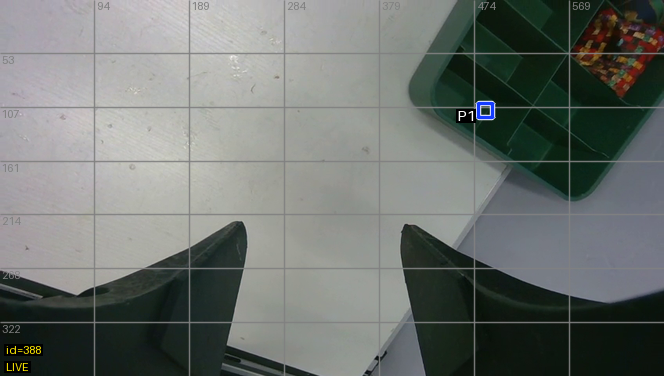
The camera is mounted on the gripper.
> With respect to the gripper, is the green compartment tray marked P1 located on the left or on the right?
Right
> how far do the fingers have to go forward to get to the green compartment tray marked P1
About 0.259 metres
